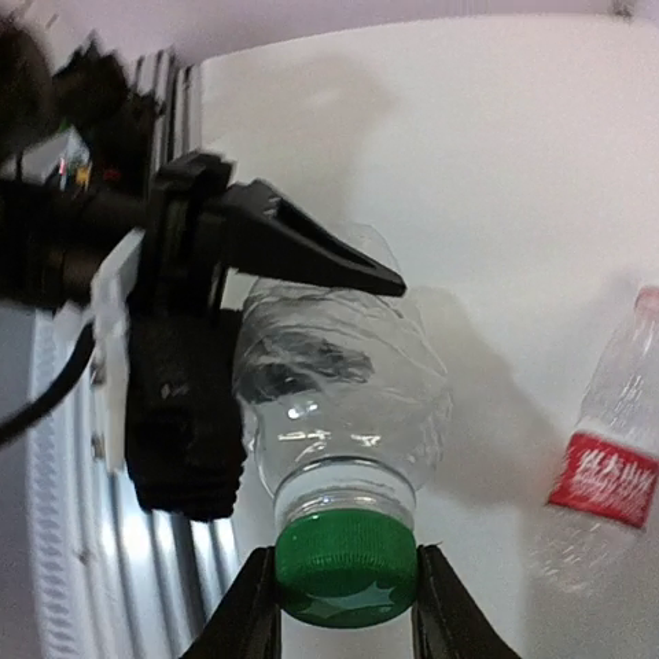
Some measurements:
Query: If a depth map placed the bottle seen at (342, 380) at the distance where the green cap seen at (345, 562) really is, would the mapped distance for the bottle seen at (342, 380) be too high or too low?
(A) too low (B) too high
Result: A
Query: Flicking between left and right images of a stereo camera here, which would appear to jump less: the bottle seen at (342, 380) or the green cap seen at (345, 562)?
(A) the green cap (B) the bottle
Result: B
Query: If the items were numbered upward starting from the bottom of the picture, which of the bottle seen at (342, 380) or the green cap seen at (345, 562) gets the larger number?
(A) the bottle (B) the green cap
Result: A
